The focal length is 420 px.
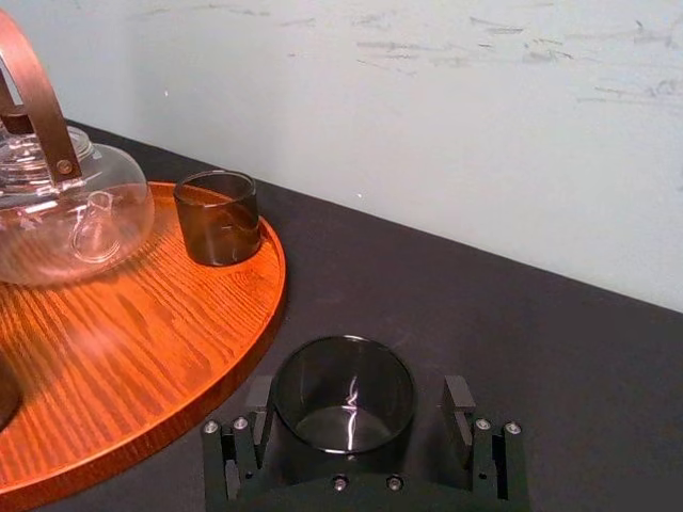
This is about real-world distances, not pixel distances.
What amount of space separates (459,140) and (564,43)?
10.5 cm

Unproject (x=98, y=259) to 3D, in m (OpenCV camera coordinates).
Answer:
(-0.185, -0.002, 0.316)

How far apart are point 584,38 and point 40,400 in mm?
423

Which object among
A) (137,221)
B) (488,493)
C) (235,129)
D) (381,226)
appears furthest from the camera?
(235,129)

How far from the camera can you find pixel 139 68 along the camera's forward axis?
550 mm

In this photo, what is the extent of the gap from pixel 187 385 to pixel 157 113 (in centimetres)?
45.2

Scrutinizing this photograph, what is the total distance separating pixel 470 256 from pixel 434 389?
16.4 cm

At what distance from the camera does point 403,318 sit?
320 mm

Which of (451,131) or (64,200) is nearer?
(64,200)

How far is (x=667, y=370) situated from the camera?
281mm

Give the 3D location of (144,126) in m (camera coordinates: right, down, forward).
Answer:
(-0.286, -0.196, 0.600)

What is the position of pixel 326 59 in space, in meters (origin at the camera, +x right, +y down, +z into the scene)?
(-0.017, -0.197, 0.406)

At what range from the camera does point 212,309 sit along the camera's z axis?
0.313m

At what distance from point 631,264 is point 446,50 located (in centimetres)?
23.3

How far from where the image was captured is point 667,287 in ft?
1.105

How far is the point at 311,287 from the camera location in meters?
0.348

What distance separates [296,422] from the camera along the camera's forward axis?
23.2cm

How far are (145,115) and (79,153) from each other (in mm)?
306

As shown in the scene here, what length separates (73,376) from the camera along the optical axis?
0.259 metres

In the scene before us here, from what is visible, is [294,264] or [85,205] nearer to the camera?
[85,205]

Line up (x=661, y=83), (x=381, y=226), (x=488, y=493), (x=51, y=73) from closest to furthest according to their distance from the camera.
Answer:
(x=488, y=493), (x=661, y=83), (x=381, y=226), (x=51, y=73)

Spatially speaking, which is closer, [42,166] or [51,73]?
[42,166]

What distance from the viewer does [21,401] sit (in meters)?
0.242
